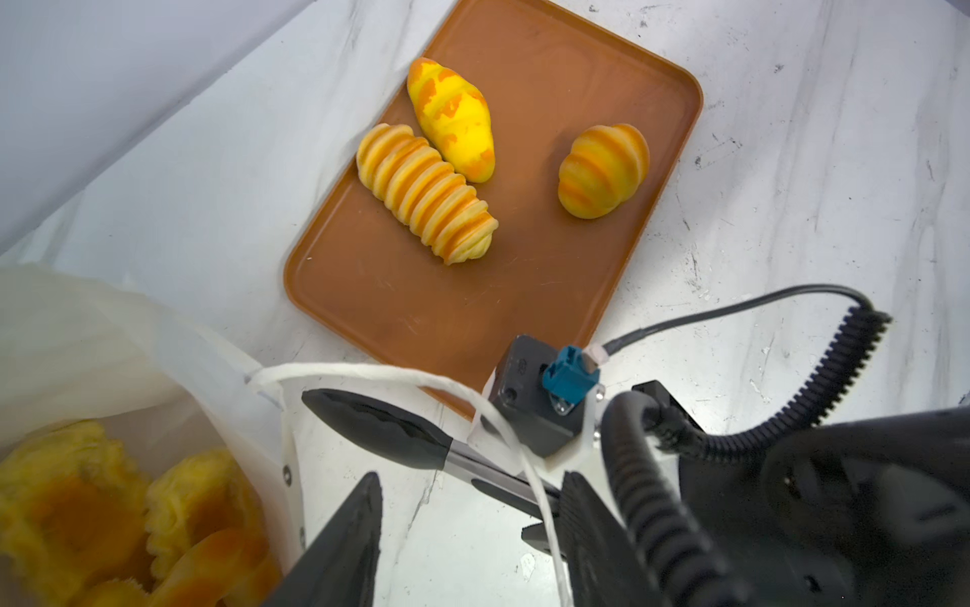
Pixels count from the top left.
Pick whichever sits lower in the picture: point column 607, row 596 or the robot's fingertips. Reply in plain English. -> In the picture, point column 607, row 596 appears lower than the robot's fingertips.
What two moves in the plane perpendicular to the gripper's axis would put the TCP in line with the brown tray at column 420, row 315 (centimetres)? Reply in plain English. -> To line the gripper up with the brown tray at column 420, row 315 in its own frame, it should move 4.7 cm left and 6.5 cm down.
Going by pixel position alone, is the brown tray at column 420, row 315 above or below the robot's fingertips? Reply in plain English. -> The brown tray at column 420, row 315 appears above the robot's fingertips in the picture.
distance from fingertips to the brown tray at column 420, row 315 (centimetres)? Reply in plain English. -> The distance from the fingertips to the brown tray at column 420, row 315 is 22.6 cm.
